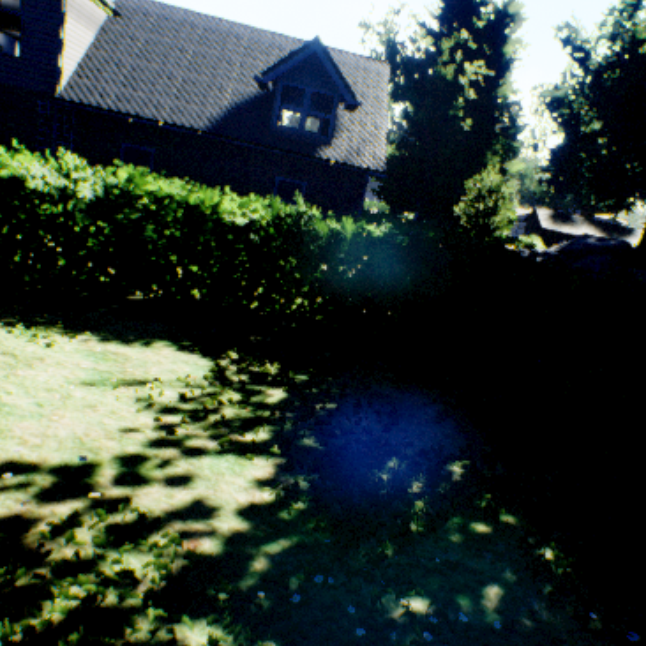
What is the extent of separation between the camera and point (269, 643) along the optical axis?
3743 mm

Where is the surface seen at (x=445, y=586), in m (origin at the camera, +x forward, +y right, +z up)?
(4.56, 1.04, -2.19)

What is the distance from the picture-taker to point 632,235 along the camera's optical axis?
66.6 meters

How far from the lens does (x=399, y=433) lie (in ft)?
24.3

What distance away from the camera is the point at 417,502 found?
5693 millimetres

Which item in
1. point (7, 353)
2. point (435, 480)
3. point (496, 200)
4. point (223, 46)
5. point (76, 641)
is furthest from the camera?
point (496, 200)

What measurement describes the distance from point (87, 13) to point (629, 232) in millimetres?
66257

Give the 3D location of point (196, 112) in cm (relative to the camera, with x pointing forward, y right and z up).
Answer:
(1939, -406, 697)

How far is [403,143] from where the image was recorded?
54.3 m

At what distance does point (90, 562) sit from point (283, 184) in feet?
55.7

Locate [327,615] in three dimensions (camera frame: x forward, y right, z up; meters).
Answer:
(4.00, 0.05, -2.09)

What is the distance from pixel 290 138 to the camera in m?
19.5

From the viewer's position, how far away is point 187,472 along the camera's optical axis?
5637 millimetres

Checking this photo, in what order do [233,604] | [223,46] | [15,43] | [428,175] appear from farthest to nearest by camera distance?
[428,175] → [15,43] → [223,46] → [233,604]

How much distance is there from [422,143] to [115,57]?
38.6 meters

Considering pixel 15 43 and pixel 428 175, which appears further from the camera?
pixel 428 175

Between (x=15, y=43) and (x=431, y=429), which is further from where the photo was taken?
(x=15, y=43)

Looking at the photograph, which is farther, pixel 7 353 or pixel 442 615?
pixel 7 353

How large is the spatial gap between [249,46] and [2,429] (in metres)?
20.1

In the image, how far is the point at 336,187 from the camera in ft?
64.8

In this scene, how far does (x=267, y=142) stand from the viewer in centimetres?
1917

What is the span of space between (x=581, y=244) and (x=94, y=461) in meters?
26.8

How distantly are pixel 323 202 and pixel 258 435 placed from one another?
14330 millimetres
